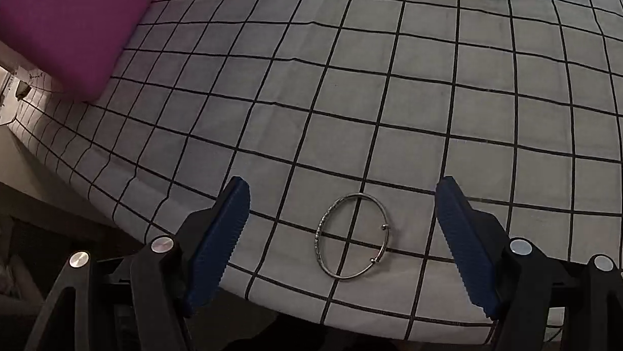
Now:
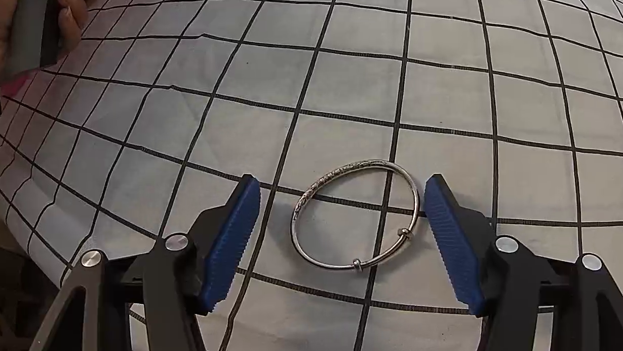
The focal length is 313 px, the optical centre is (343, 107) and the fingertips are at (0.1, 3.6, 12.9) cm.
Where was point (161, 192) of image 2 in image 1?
[274, 186]
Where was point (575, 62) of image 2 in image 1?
[584, 84]
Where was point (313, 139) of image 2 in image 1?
[390, 145]
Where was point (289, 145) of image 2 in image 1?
[373, 150]
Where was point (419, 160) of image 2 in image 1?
[461, 162]
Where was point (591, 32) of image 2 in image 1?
[603, 56]
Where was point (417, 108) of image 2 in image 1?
[462, 123]
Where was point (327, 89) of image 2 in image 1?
[397, 107]
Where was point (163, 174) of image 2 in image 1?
[275, 172]
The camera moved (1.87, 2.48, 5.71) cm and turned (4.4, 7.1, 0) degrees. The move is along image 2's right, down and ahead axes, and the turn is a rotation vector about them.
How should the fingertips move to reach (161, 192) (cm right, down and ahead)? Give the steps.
Same point in image 1: (274, 186)
Lens distortion: too large to triangulate
Depth by eye ≈ 12.3 cm
Right of the camera ≈ -8.4 cm
Down from the camera ≈ 3.9 cm
Offset = (right, down, depth) - fingertips = (-8.4, 3.9, 12.3) - (0.1, 3.6, 12.9) = (-8.5, 0.3, -0.6) cm
Would the fingertips close on that exact spot? no
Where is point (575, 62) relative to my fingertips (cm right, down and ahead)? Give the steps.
Same point in image 1: (584, 84)
Lens distortion: too large to triangulate
Depth by eye ≈ 15.0 cm
Right of the camera ≈ 14.1 cm
Down from the camera ≈ -2.8 cm
Offset = (right, down, depth) - fingertips = (14.1, -2.8, 15.0) - (0.1, 3.6, 12.9) = (14.0, -6.4, 2.1) cm
Would the fingertips close on that exact spot? no
